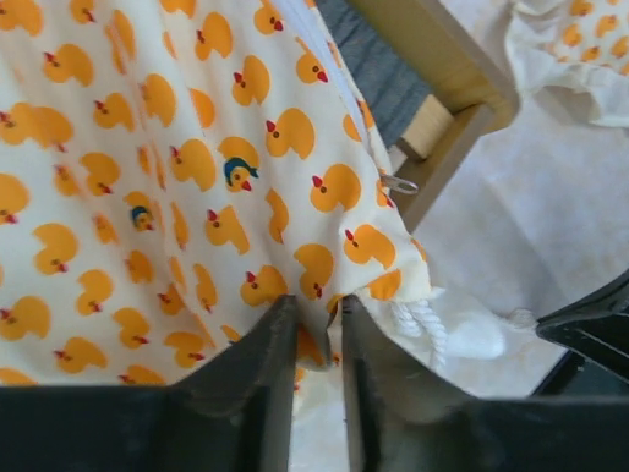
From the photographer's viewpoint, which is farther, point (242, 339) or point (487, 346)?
point (487, 346)

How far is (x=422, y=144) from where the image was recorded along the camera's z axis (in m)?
0.251

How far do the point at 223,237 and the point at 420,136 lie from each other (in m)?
0.141

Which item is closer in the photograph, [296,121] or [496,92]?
[296,121]

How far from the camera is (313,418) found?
1.035ft

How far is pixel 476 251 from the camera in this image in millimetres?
361

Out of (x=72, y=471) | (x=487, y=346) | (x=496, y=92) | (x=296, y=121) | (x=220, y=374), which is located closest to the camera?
(x=72, y=471)

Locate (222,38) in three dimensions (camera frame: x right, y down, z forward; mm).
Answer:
(-29, -62, 152)

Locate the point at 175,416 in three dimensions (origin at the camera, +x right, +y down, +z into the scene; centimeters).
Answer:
(-1.1, 1.4, 3.7)

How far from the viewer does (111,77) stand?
157 millimetres

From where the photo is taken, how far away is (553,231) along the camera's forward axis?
38.7 cm

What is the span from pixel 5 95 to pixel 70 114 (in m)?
0.019

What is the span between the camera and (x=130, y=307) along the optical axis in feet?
0.540

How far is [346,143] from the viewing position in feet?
0.475

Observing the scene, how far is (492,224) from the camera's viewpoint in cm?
36.7

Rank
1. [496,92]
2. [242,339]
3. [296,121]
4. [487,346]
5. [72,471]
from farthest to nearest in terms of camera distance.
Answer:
1. [487,346]
2. [496,92]
3. [296,121]
4. [242,339]
5. [72,471]

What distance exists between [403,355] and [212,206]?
0.269 feet

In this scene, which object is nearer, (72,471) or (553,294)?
(72,471)

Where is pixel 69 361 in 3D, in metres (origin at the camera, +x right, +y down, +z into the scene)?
(-0.082, 0.042, 0.159)

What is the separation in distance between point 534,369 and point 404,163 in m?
0.230

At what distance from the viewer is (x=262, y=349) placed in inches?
3.83

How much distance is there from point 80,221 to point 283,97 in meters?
0.080

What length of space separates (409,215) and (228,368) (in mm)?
159
